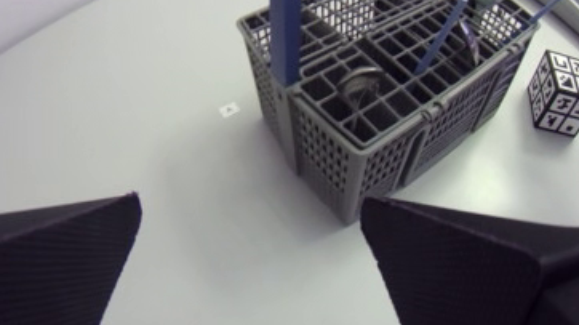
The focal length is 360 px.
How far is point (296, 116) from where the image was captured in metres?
0.24

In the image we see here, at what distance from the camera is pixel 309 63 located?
0.23 m

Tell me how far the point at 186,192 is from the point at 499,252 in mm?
297

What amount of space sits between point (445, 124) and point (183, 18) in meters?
0.38

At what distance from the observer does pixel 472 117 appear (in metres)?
0.29

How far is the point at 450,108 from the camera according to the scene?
0.24 m

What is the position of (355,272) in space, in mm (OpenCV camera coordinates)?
(53, 88, 275)

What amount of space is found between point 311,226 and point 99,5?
0.50 meters

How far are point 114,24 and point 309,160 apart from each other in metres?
0.40

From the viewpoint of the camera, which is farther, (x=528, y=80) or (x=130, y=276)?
(x=528, y=80)

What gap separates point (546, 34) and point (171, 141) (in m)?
0.52

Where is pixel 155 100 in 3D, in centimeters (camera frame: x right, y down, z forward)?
(-14.9, -6.8, 38.2)

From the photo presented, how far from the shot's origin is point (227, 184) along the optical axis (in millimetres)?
323

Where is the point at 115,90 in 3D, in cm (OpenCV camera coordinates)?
(-20.9, -8.4, 39.6)

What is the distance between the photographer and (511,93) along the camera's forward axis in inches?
13.84

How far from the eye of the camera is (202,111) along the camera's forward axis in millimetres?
369

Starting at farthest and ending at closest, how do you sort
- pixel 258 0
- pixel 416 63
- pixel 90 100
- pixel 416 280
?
pixel 258 0 → pixel 90 100 → pixel 416 63 → pixel 416 280

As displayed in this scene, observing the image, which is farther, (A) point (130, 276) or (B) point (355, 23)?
(A) point (130, 276)

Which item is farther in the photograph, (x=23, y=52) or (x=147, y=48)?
(x=23, y=52)

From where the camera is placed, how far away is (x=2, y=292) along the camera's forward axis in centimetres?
4.4

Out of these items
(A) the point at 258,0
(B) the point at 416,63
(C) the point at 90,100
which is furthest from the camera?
(A) the point at 258,0

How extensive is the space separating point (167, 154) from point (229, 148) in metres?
0.06

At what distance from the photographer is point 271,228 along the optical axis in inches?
11.81
